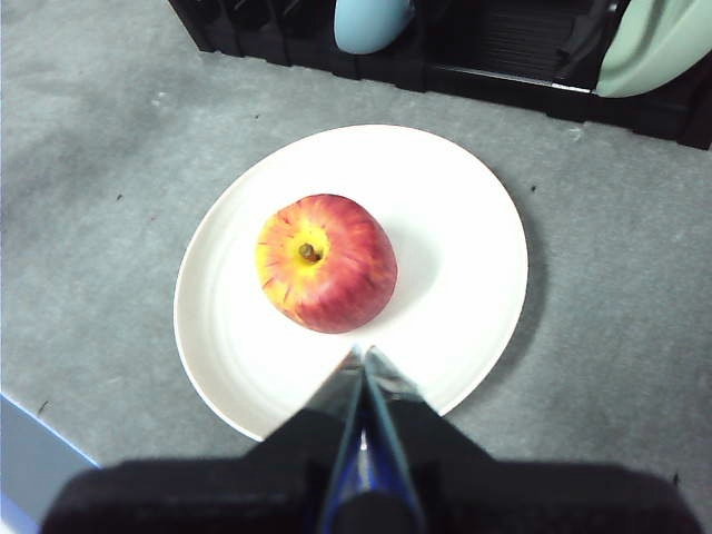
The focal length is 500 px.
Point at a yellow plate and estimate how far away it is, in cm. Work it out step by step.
Position in the image: (467, 267)
Endpoints: (173, 301), (526, 252)
Size in pixels = √((526 − 173)² + (301 − 252)²) = 356 px
Physical size ≈ 20.0 cm
Depth = focal length × physical size ÷ size in pixels = 500 × 20.0 ÷ 356 = 28.1 cm
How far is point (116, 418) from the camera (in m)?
0.297
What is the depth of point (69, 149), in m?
0.425
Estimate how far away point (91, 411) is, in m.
0.304
